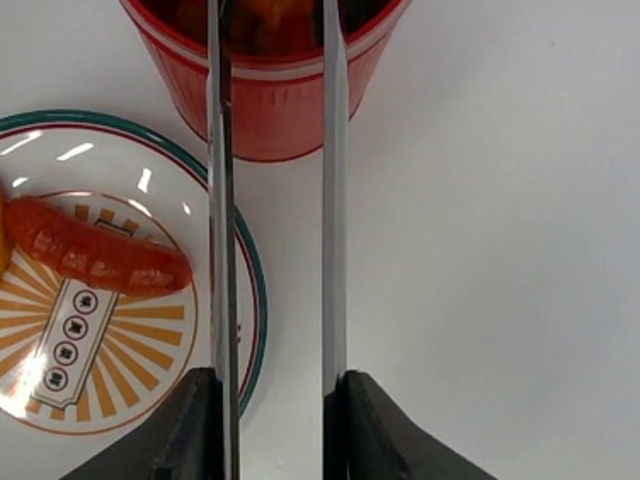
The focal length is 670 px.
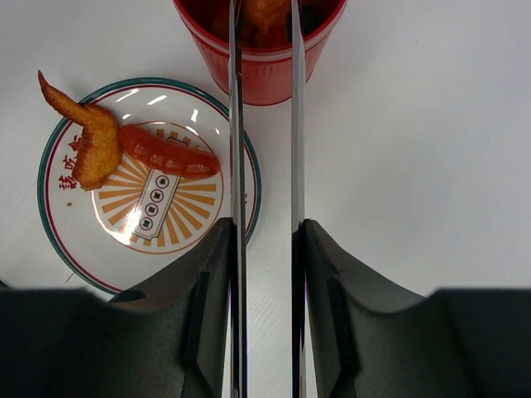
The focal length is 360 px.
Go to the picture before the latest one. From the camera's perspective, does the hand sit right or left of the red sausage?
right

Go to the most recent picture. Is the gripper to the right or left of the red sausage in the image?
right

